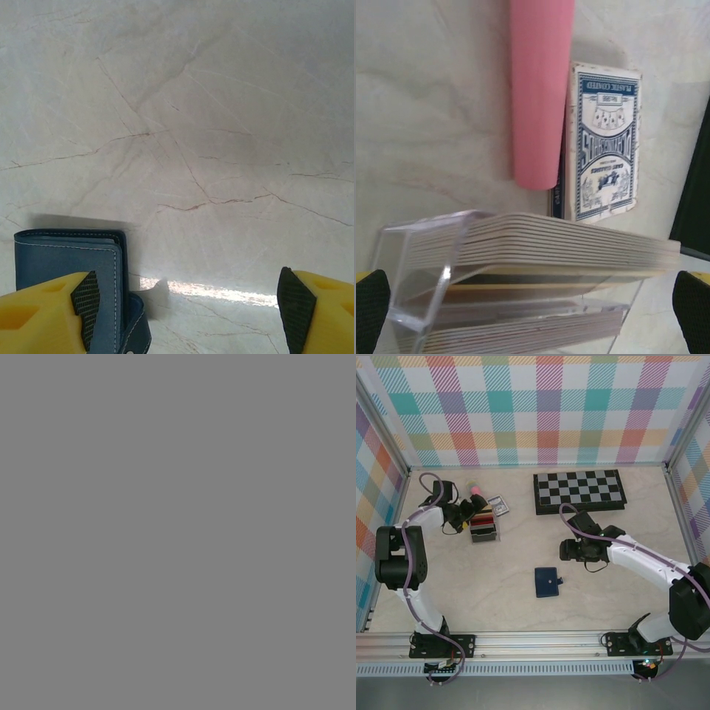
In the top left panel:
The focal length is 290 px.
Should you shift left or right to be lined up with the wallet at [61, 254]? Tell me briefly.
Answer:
Left, I think.
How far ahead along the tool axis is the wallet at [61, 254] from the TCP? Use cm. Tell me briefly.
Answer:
Something like 7.4 cm.
